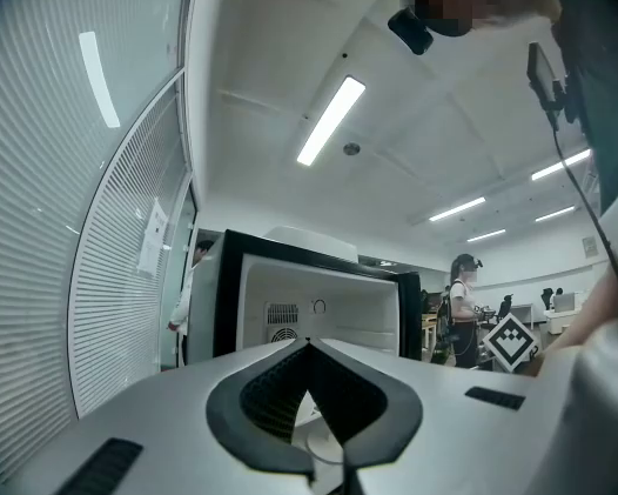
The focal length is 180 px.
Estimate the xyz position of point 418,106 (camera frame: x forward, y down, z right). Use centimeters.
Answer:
(197.4, -205.8, 160.2)

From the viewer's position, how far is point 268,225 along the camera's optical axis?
304.0cm

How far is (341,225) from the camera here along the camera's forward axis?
3.756m

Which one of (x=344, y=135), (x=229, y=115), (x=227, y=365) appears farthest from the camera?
(x=344, y=135)

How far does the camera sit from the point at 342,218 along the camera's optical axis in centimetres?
381.9

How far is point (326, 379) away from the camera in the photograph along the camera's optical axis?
0.279 feet

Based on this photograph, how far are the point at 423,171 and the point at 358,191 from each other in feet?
4.674

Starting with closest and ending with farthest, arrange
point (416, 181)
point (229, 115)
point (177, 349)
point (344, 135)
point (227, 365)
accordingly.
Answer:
point (227, 365) < point (177, 349) < point (229, 115) < point (344, 135) < point (416, 181)

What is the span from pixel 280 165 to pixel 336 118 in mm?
1743

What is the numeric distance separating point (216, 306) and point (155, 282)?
4.831ft

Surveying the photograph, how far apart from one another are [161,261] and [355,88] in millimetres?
2255

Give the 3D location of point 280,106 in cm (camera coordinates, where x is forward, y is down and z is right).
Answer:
(210.4, -197.6, -39.0)

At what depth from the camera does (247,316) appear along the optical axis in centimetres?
36.7

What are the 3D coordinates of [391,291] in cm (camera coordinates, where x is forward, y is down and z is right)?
(41.1, 10.7, 20.5)

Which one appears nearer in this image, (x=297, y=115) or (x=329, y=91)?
(x=329, y=91)

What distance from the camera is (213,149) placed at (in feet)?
7.570

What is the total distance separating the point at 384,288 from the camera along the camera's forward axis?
41.1 cm

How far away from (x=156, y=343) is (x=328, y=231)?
3186mm

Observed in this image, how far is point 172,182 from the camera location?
122.7 centimetres

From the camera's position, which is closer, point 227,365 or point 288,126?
point 227,365

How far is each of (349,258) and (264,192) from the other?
309.7 cm

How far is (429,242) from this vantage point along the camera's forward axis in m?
5.264

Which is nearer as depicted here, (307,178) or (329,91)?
(329,91)
